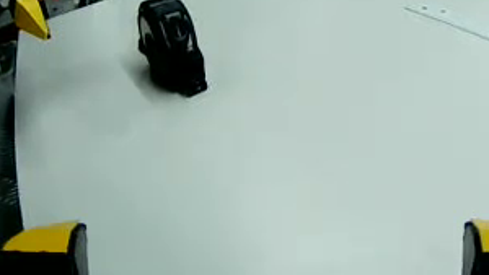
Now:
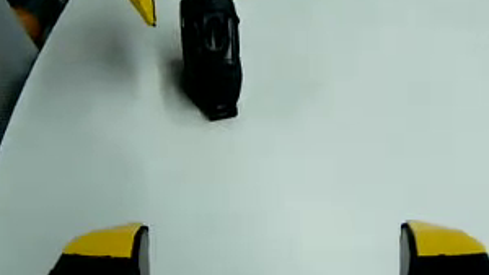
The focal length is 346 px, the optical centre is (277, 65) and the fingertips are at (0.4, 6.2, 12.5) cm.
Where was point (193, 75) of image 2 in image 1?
[163, 67]
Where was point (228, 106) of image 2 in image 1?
[201, 81]
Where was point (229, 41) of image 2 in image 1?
[189, 32]
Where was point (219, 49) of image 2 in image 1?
[183, 39]
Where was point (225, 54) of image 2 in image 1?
[188, 43]
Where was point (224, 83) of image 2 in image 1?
[193, 65]
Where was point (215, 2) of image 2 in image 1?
[171, 5]
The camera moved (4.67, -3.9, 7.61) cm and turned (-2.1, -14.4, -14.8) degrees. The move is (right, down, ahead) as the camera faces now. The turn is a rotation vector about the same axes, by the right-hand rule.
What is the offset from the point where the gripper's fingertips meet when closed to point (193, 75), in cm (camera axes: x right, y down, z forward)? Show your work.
Same point in image 1: (163, 67)
Lens distortion: small
Corrected for the turn = (163, 67) rotated by (2.1, 14.4, 14.8) degrees = (257, 38)
Disparity in x = 257 − 193 = 64 px
Pixels from centre = 257 − 277 = -20 px
Depth = (focal length × move right − pixels from centre × move ahead) ÷ disparity = (346 × 4.67 − (-20) × 7.61) ÷ 64 = (1615.82 − (-152.2)) ÷ 64 = 1768.02 ÷ 64 = 27.6 cm
Right of the camera ≈ -6.9 cm
Down from the camera ≈ 0.9 cm
Offset = (right, down, depth) − fingertips = (-6.9, 0.9, 27.6) − (0.4, 6.2, 12.5) = (-7.3, -5.3, 15.1) cm
Between the fingers? no
